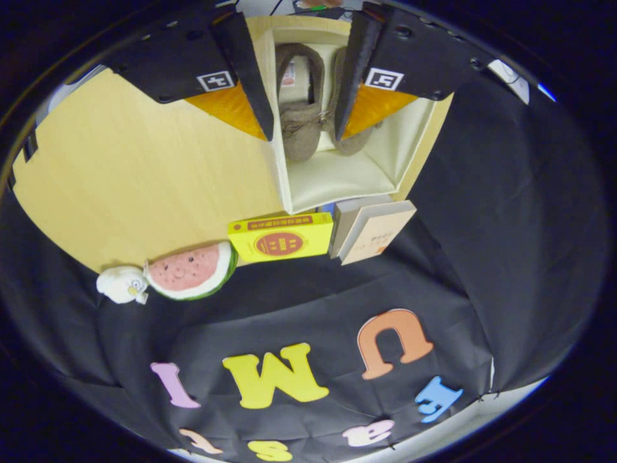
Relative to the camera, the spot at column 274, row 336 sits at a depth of sixty-eight centimetres.
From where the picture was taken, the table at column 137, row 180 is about twenty-eight centimetres away.
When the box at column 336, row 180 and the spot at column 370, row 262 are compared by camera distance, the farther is the spot at column 370, row 262.
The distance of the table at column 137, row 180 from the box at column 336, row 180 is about thirty-six centimetres.
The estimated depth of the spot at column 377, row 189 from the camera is thirty centimetres.
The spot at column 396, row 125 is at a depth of twenty-five centimetres.
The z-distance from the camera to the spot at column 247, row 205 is forty-six centimetres.
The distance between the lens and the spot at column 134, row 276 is forty-seven centimetres.
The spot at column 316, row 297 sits seventy-eight centimetres from the camera.
